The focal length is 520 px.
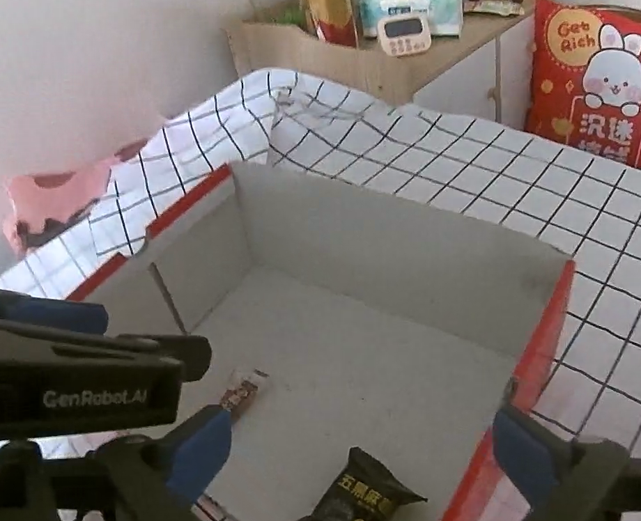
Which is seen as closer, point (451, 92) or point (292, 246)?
point (292, 246)

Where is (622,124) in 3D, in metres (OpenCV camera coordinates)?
(0.564, -0.269, 0.839)

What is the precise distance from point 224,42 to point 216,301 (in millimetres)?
536

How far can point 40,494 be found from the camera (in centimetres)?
6.7

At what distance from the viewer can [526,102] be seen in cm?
96.9

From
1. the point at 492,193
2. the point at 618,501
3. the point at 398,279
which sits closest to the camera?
the point at 618,501

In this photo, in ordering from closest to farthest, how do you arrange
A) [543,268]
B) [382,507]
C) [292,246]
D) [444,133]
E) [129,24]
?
1. [382,507]
2. [543,268]
3. [292,246]
4. [444,133]
5. [129,24]

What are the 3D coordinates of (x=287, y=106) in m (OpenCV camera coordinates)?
(-0.044, -0.193, 0.633)

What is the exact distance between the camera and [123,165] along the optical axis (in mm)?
671

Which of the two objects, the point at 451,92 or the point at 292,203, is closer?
the point at 292,203

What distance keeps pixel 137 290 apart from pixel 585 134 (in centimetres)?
87.9

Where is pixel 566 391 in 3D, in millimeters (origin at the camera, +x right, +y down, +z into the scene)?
(168, 89, 318)

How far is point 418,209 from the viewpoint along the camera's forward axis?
326 millimetres

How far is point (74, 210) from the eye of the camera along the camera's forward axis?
0.606 metres

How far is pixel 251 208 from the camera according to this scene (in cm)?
42.5

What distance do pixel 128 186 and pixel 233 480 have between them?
1.267 feet

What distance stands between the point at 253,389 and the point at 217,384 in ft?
0.115

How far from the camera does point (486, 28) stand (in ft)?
2.590

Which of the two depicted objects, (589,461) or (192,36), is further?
(192,36)

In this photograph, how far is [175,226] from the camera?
37.6 cm

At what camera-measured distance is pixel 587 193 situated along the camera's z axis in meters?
0.463

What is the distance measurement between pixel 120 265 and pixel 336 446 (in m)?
0.191

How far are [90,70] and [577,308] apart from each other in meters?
0.666
